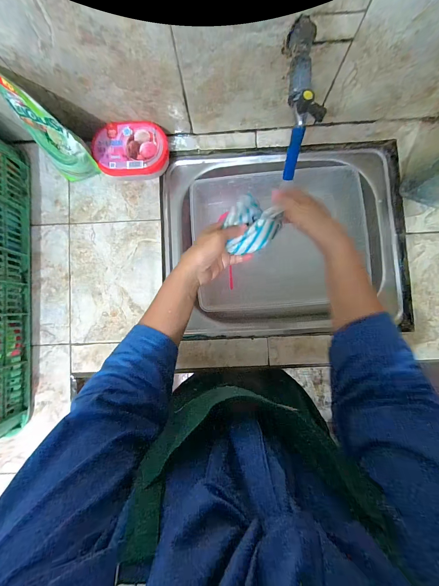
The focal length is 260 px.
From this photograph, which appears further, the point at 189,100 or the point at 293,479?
the point at 189,100

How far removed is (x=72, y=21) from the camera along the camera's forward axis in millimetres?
328

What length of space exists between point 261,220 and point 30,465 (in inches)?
15.73

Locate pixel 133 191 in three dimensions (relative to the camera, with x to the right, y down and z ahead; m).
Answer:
(-0.181, -0.214, 0.543)

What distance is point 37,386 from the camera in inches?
20.50

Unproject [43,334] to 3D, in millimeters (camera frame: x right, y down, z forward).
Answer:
(-359, 84, 527)

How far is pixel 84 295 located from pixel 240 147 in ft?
1.482

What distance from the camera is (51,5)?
311 mm

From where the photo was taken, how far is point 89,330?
0.526 m

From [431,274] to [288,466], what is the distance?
495mm

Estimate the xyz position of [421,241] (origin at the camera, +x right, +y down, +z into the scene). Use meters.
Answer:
(0.400, -0.101, 0.513)

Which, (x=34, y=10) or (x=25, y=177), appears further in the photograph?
(x=25, y=177)

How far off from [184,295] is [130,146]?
33.6cm

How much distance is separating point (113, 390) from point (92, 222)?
1.248 ft

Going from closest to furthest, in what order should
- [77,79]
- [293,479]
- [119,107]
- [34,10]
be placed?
[293,479] < [34,10] < [77,79] < [119,107]

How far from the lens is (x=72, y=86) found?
422 millimetres

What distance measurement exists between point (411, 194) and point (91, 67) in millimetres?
590

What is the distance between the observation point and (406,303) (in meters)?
0.517

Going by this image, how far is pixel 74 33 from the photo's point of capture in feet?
1.123

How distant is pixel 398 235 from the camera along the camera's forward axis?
20.82 inches

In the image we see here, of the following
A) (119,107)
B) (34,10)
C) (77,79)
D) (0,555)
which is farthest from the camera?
(119,107)

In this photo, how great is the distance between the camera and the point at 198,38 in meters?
0.353
